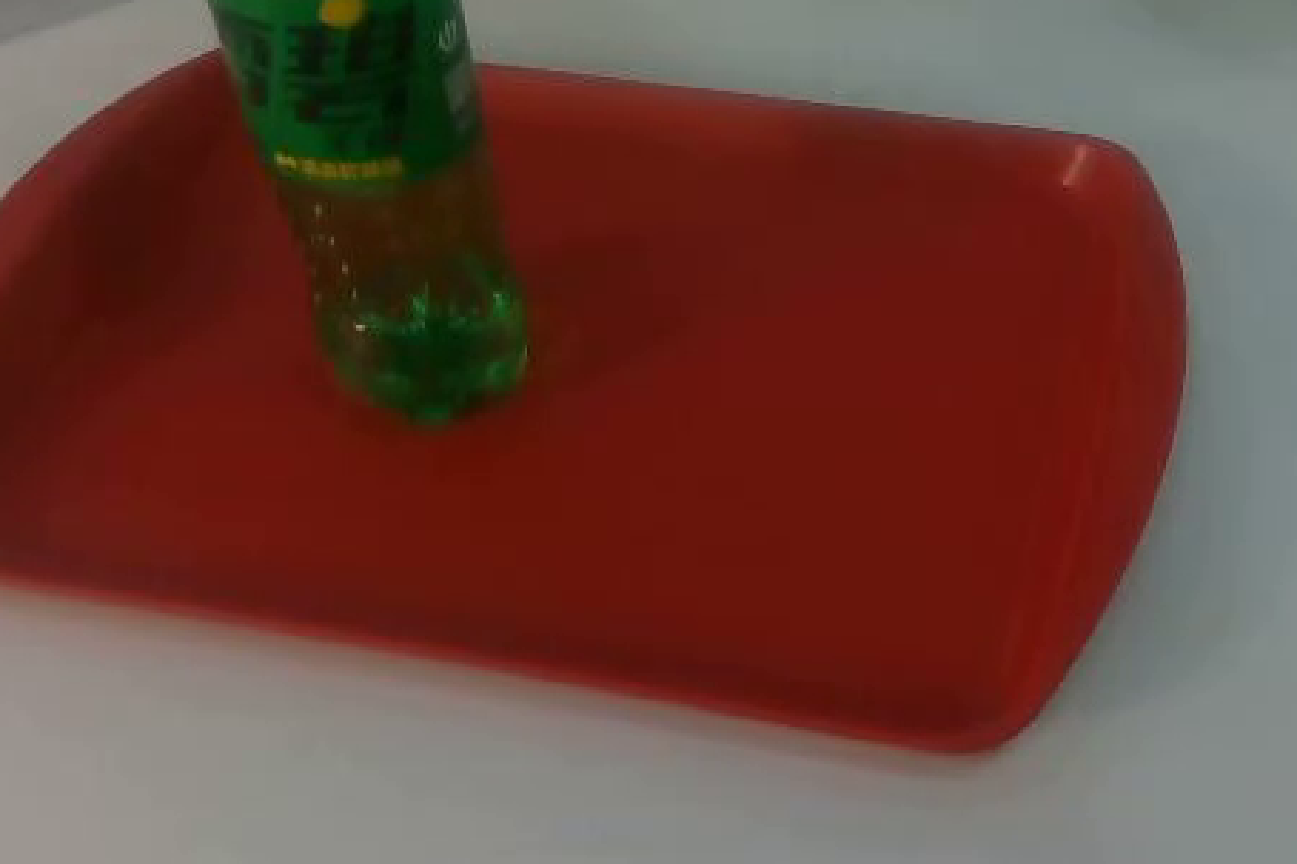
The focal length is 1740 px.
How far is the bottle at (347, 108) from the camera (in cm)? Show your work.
Actual size ≈ 6.1 cm
Edge pixels: (255, 139), (474, 66)
Apparent size = √((474 - 255)² + (139 - 66)²) = 231 px
Distance = focal length × actual size / apparent size = 1740 × 6.1 / 231 = 45.9 cm
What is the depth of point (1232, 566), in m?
0.50
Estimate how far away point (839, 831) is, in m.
0.45
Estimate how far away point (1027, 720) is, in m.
0.46
